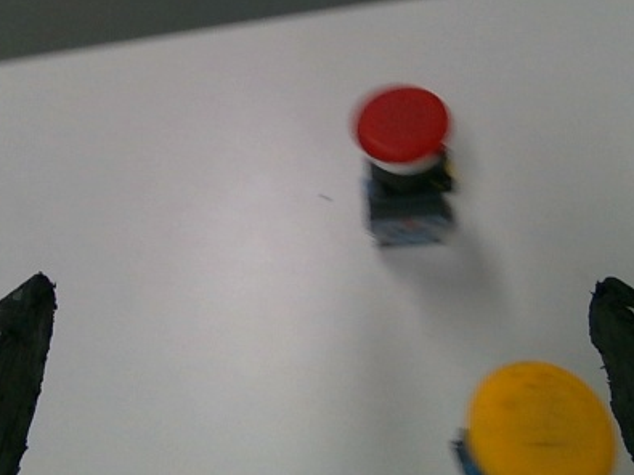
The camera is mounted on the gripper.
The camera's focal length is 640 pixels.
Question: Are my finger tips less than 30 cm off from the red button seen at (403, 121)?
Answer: yes

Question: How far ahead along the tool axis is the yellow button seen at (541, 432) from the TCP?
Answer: 4.3 cm or so.

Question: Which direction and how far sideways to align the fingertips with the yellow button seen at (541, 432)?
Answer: Roughly 7.4 cm right for the yellow button seen at (541, 432).

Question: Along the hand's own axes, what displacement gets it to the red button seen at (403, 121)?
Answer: Measured from the fingertips in gripper coordinates, the red button seen at (403, 121) lies 5.3 cm right, 5.6 cm down and 16.9 cm forward.

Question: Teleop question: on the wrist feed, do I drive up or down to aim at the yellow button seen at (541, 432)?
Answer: Direction: down.

